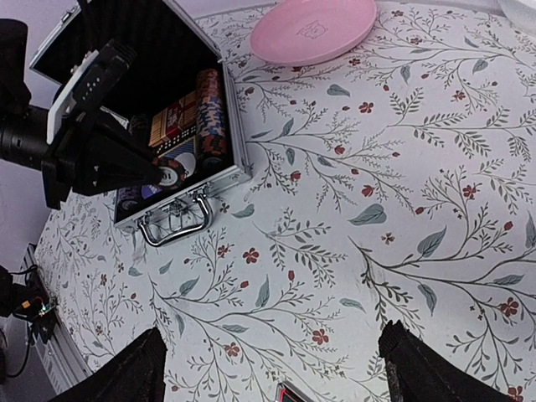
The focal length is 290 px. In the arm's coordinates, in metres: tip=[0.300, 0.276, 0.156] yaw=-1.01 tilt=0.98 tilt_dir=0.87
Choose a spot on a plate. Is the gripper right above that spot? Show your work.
Plate: at (304, 33)
Spot straight below the gripper: (347, 334)
Offset right in the image ~ 0.003 m
Offset up in the image ~ 0.401 m
Image right, in the arm's axes = (cos(yaw), sin(yaw)) = (cos(-1.01), sin(-1.01)) = (0.532, -0.847)
Image up, in the arm's axes = (-sin(yaw), cos(yaw)) = (0.847, 0.532)
Move = offset right * image right + offset up * image up = 0.003 * (0.532, -0.847) + 0.401 * (0.847, 0.532) = (0.341, 0.211) m
Target = tip + move = (0.300, 0.276) + (0.341, 0.211) = (0.641, 0.487) m
Length of the move = sqrt(0.341**2 + 0.211**2) = 0.401 m
Lined up (within 0.02 m)? 0.401 >= 0.02, so no
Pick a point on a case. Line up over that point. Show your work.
Case: at (172, 46)
Spot straight below the gripper: (347, 334)
Offset right in the image ~ -0.158 m
Offset up in the image ~ 0.346 m
Image right, in the arm's axes = (cos(yaw), sin(yaw)) = (cos(-1.01), sin(-1.01)) = (0.532, -0.847)
Image up, in the arm's axes = (-sin(yaw), cos(yaw)) = (0.847, 0.532)
Move = offset right * image right + offset up * image up = -0.158 * (0.532, -0.847) + 0.346 * (0.847, 0.532) = (0.209, 0.318) m
Target = tip + move = (0.300, 0.276) + (0.209, 0.318) = (0.509, 0.594) m
Length of the move = sqrt(0.209**2 + 0.318**2) = 0.381 m
Lined up before moving (within 0.02 m)? 0.381 >= 0.02, so no
